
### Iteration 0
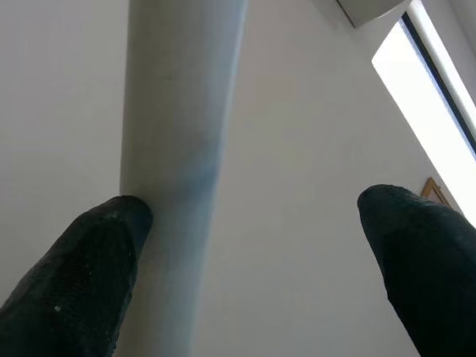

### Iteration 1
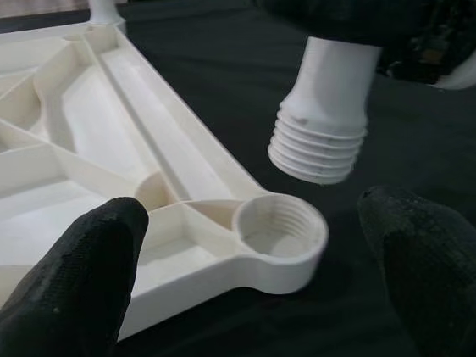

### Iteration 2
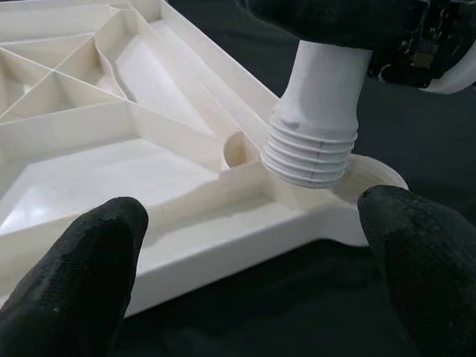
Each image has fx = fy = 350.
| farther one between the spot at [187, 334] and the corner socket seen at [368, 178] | The corner socket seen at [368, 178] |
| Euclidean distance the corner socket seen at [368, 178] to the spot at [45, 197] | 0.226 m |
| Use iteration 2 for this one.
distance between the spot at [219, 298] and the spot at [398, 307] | 0.141 m |
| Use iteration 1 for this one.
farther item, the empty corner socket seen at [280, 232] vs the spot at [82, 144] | The spot at [82, 144] |
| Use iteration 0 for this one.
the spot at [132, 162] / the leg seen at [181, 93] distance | 0.025 m |
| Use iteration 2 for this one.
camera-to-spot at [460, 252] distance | 0.066 m |
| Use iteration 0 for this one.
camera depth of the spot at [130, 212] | 0.083 m |
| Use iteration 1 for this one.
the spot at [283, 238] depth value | 0.225 m |
